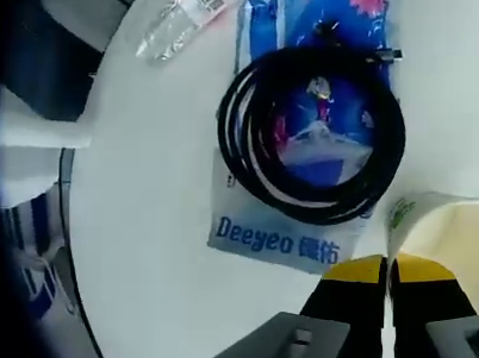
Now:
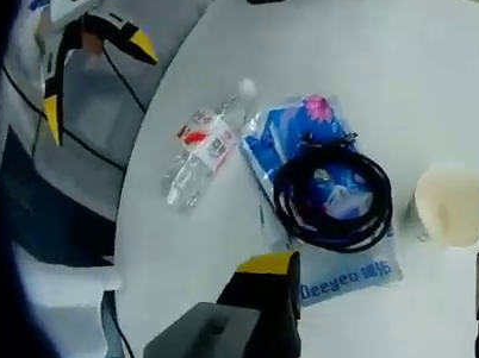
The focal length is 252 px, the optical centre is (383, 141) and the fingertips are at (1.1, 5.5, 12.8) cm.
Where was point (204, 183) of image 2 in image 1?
[183, 41]
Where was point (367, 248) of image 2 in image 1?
[325, 221]
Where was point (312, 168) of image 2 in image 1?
[311, 73]
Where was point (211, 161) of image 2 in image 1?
[198, 15]
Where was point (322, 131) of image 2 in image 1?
[354, 26]
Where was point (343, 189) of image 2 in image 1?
[326, 130]
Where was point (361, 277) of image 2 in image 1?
[295, 251]
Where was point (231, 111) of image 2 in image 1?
out of view
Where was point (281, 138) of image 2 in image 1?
[290, 13]
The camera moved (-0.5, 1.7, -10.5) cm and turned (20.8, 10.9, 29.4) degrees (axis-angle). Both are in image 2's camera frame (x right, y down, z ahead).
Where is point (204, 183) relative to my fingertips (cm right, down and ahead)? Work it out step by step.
Match in image 1: (183, 41)
Lens distortion: too large to triangulate
Estimated depth ≈ 22.8 cm
Right of the camera ≈ -20.1 cm
Down from the camera ≈ 4.7 cm
From the fingertips = (right, down, depth) - fingertips = (-20.1, 4.7, 22.8) - (1.1, 5.5, 12.8) = (-21.2, -0.8, 10.0) cm
Is that point where the fingertips would close? no
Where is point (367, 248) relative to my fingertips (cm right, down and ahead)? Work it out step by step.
Match in image 1: (325, 221)
Lens distortion: small
With the camera's turn undone = (325, 221) rotated by (-20.8, -10.9, -29.4) degrees = (343, 386)
Disparity in y = 386 - 248 = 138 px
Pixels from centre = 386 - 141 = 245 px
Depth = (focal length · move down - pixels from centre · move ahead) / disparity = (252 · 1.7 - 245 · (-10.5)) / 138 = (428.4 - (-2572.5)) / 138 = 3000.9 / 138 = 21.7 cm
Right of the camera ≈ -1.5 cm
Down from the camera ≈ 9.9 cm
From the fingertips = (right, down, depth) - fingertips = (-1.5, 9.9, 21.7) - (1.1, 5.5, 12.8) = (-2.6, 4.4, 8.9) cm
Is that point where the fingertips would close? no
